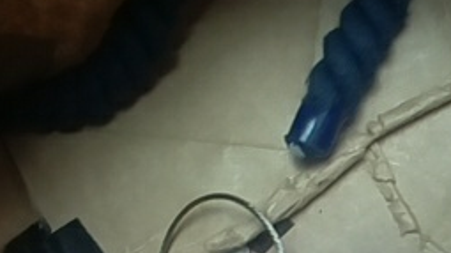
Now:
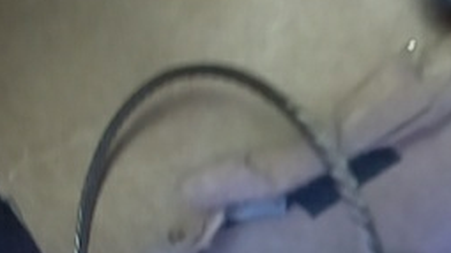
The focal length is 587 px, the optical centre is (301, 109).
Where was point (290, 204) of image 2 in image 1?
[251, 251]
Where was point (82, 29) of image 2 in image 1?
[150, 189]
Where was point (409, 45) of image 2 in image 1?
[289, 177]
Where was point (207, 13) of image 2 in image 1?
[207, 175]
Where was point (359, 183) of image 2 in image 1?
[278, 235]
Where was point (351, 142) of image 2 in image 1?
[271, 217]
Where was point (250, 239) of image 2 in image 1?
out of view
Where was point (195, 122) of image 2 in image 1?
[206, 222]
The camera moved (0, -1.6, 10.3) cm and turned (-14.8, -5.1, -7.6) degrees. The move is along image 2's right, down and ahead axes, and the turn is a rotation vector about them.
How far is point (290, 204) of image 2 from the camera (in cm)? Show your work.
Match in image 1: (251, 251)
Lens distortion: small
Without the rotation = (251, 251) rotated by (14.8, 5.1, 7.6) degrees = (296, 93)
Parallax in y = 93 - 204 = -111 px
Pixels from centre = 93 - 109 = -16 px
Depth = (focal length * move down - pixels from centre * move ahead) / parallax = (587 * (-1.6) - (-16) * 10.3) / (-111) = (-939.2 - (-164.8)) / (-111) = -774.4 / (-111) = 7.0 cm
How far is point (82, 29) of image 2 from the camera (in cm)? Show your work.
Match in image 1: (150, 189)
Lens distortion: small
Without the rotation = (150, 189) rotated by (14.8, 5.1, 7.6) degrees = (205, 20)
Parallax in x = 205 - 82 = 123 px
Pixels from centre = 205 - 301 = -96 px
Depth = (focal length * move right - pixels from centre * move ahead) / parallax = (587 * 0 - (-96) * 10.3) / 123 = (0 - (-988.8)) / 123 = 988.8 / 123 = 8.0 cm
